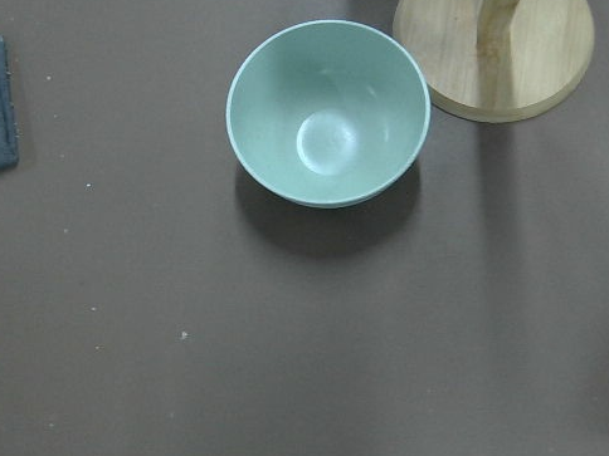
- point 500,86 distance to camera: 420 mm.
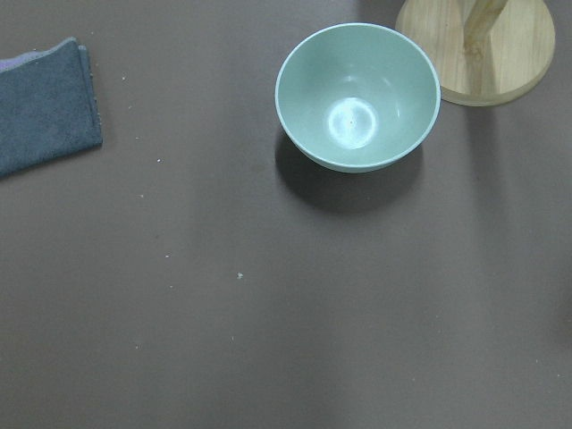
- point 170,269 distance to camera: 371 mm.
